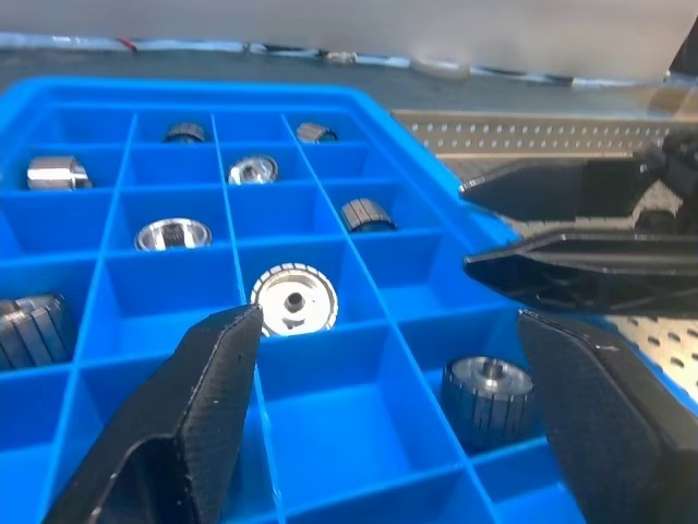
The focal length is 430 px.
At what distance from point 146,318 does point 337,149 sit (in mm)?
164

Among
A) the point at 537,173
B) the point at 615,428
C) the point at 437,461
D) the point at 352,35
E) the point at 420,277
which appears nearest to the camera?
the point at 615,428

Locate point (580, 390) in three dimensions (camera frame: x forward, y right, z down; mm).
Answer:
(78, 42, 23)

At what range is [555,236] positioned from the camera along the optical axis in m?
0.131

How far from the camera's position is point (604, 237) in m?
0.127

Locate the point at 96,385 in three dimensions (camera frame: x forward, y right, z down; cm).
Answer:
(12.9, -7.7, 3.6)

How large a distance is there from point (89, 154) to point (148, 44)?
409mm

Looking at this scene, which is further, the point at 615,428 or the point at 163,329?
the point at 163,329

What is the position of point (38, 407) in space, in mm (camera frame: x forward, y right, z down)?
(128, -94, 42)

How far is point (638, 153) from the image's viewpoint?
16.7 cm

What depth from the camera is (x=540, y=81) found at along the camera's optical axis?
0.687 meters

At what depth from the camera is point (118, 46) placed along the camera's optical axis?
1.779ft

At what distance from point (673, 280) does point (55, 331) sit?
0.652 feet

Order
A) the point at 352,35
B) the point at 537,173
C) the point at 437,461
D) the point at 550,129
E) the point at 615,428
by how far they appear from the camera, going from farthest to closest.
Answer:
the point at 352,35, the point at 550,129, the point at 537,173, the point at 437,461, the point at 615,428

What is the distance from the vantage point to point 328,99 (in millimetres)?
327

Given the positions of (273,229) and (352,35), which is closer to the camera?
(273,229)

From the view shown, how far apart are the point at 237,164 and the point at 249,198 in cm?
4.1

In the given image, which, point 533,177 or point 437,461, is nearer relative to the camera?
point 437,461

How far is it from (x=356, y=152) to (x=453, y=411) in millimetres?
191

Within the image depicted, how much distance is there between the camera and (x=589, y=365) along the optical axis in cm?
7.6

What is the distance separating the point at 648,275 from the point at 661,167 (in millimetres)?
63

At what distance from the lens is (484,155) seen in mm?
451

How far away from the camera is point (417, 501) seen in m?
0.114
